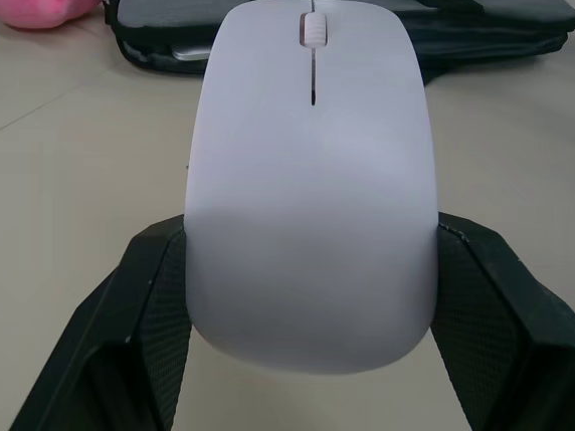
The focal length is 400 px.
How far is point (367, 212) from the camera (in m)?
0.077
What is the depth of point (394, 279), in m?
0.076
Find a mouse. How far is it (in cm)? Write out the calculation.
Location: (311, 224)
Endpoints: (187, 184), (436, 188)
Span in the image = sqrt((436 - 187)^2 + (188 - 184)^2) = 249 px
Real span ≈ 5.2 cm
Depth = focal length * real span / span in the image = 400 * 5.2 / 249 = 8.4 cm
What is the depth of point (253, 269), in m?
0.077
